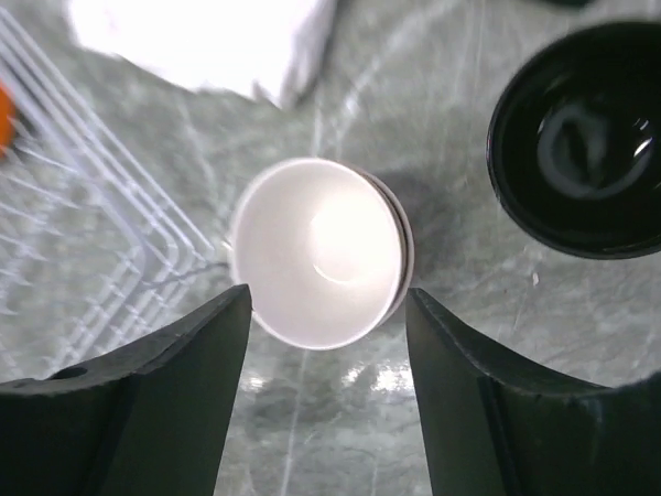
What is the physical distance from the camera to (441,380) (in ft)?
0.313

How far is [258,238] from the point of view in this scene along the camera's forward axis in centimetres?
29.0

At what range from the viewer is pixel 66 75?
0.448 metres

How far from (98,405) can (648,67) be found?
263 millimetres

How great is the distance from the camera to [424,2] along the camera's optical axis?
0.310 m

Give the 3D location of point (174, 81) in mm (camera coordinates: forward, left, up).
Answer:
(379, 136, 146)

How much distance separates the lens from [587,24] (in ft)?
0.895

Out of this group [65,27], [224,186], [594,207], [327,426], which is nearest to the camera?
[594,207]

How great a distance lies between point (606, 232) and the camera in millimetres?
226

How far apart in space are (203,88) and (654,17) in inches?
13.02

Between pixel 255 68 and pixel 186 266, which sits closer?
pixel 255 68

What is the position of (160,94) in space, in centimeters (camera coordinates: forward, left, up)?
(40.4, 15.8, 14.3)

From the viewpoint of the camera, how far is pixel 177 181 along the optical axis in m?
0.401

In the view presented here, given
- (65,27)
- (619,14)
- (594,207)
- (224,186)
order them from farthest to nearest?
(65,27), (224,186), (619,14), (594,207)

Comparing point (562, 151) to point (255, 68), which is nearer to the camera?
point (562, 151)

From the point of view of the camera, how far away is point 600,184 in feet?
0.792

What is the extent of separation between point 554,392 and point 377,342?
0.922ft

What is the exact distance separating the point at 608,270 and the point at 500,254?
67 millimetres

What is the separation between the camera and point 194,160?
393 millimetres

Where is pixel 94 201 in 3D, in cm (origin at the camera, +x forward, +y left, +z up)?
(44.1, 23.9, 4.8)

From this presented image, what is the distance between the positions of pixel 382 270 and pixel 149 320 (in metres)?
0.252

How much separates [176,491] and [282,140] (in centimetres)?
30.2
